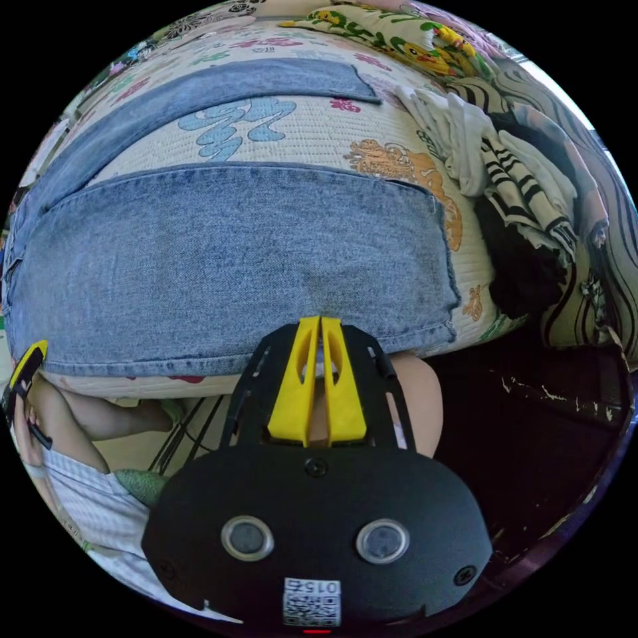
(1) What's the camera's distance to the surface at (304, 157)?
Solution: 18.0 cm
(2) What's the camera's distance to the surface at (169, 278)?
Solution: 15.2 cm
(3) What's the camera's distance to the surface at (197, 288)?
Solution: 15.9 cm
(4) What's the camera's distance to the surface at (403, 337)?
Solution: 21.4 cm
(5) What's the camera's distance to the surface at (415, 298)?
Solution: 21.6 cm
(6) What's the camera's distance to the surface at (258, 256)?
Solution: 17.1 cm
